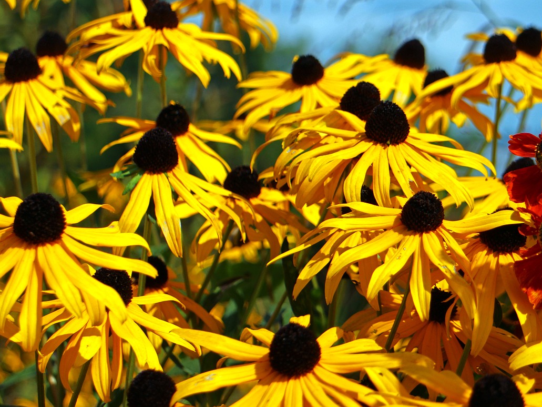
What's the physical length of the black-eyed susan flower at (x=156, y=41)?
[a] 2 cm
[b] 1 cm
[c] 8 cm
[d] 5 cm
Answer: c
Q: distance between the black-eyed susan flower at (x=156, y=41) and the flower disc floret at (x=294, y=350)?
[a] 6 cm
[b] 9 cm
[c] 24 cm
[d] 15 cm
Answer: c
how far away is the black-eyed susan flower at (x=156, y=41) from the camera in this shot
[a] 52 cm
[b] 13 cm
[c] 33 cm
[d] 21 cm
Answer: a
